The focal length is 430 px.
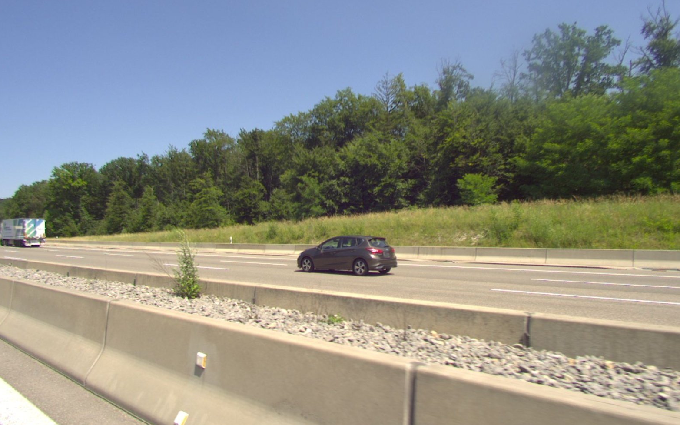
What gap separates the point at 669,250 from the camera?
61.4 ft

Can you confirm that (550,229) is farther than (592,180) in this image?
No

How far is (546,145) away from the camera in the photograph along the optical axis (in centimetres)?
3527

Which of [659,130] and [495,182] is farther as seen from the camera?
[495,182]

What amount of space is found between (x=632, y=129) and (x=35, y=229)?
66620 mm

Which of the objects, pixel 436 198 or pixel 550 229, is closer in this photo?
pixel 550 229

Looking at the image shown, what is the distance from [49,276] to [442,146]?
49.4 meters

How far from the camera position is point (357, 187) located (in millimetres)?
51075

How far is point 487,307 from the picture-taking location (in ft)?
29.1

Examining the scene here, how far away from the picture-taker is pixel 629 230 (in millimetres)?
23599

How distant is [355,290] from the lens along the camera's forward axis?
38.5ft

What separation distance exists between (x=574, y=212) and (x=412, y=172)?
1183 inches

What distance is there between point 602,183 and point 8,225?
75.6 metres

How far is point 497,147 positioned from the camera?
4547 centimetres

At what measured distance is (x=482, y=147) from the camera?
4232 cm

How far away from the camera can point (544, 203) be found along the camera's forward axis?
32938mm

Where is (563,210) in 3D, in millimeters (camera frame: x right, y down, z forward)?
(15960, -127, 31717)

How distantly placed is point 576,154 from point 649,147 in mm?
4449

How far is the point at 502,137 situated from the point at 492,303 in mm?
38079

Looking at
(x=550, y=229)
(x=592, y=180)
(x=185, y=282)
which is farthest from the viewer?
(x=592, y=180)

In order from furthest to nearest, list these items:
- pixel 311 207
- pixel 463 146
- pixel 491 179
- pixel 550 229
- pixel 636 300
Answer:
pixel 311 207, pixel 463 146, pixel 491 179, pixel 550 229, pixel 636 300

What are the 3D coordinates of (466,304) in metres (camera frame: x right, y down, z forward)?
(2.65, 1.89, 9.18)

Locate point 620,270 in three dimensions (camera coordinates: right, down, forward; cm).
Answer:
(1151, 233, 1821)
